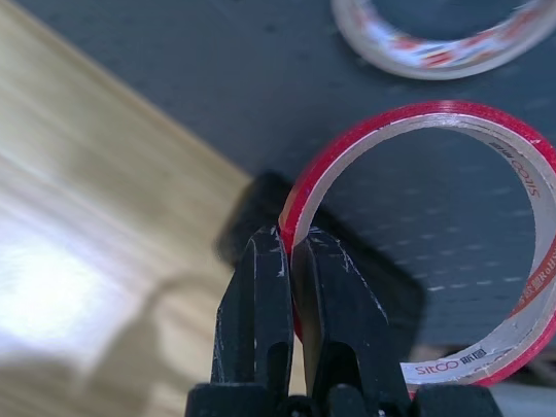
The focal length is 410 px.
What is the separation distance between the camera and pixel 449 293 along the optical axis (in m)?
0.402

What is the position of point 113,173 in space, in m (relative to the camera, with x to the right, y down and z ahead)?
(-0.124, -0.026, 0.302)

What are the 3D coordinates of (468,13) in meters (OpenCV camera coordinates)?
(0.085, -0.087, 0.187)

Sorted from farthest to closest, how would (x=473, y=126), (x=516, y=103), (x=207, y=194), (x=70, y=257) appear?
(x=207, y=194) > (x=70, y=257) > (x=516, y=103) > (x=473, y=126)

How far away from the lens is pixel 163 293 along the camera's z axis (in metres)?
0.295

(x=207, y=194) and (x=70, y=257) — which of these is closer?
(x=70, y=257)

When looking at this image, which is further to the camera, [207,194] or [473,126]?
[207,194]

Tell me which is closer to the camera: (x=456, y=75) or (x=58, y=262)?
(x=456, y=75)

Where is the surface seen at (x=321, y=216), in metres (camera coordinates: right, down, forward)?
(0.037, 0.007, 0.357)

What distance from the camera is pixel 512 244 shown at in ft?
1.025

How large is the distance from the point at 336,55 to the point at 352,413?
20.7 centimetres

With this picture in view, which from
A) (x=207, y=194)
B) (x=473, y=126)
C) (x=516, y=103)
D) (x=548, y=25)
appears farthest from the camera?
(x=207, y=194)

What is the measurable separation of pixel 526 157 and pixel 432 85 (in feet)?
0.363

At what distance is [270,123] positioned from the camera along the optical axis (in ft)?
0.972

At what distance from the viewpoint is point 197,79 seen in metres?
0.288

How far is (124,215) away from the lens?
0.297 meters

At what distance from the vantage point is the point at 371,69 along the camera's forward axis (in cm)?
23.1

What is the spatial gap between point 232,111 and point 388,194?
0.435 feet

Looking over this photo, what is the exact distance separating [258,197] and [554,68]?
20.0 cm

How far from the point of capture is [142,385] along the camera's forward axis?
0.270m

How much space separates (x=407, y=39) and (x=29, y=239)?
25.5 centimetres

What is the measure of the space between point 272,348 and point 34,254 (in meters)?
0.237

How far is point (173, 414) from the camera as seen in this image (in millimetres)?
275
